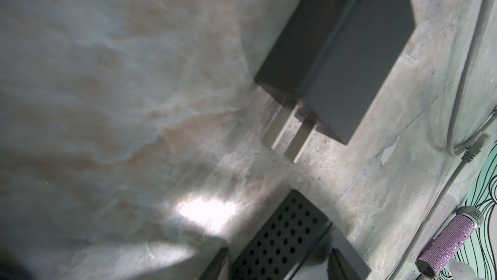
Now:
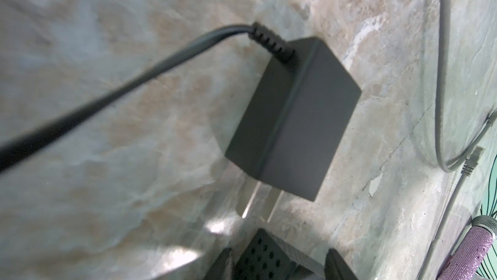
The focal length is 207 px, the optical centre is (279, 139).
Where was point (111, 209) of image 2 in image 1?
[125, 115]
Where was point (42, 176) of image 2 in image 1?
[42, 49]
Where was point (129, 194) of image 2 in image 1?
[145, 101]
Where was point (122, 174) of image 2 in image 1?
[140, 73]
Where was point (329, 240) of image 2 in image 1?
[337, 202]
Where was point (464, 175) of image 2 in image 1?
[464, 161]
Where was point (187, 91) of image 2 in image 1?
out of view
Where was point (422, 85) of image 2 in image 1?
[450, 57]
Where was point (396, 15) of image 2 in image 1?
out of view
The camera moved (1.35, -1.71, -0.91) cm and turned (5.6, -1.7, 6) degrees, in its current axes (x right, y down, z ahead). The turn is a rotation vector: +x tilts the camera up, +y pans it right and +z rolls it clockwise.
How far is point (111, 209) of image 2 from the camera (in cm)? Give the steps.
Match in image 1: (125, 115)
Lens distortion: small
Without the rotation = (125, 115) rotated by (-5.6, 1.7, -6) degrees = (134, 151)
Parallax in y = 151 - 209 = -58 px
Pixels from centre = 151 - 139 = 12 px
Depth = (focal length * move down - pixels from centre * move ahead) / parallax = (207 * (-1.71) - 12 * (-0.91)) / (-58) = (-353.97 - (-10.92)) / (-58) = -343.05 / (-58) = 5.9 cm
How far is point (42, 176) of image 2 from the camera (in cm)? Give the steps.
Match in image 1: (42, 49)
Lens distortion: small, but non-square pixels can throw off triangulation
Depth by eye ≈ 5.5 cm
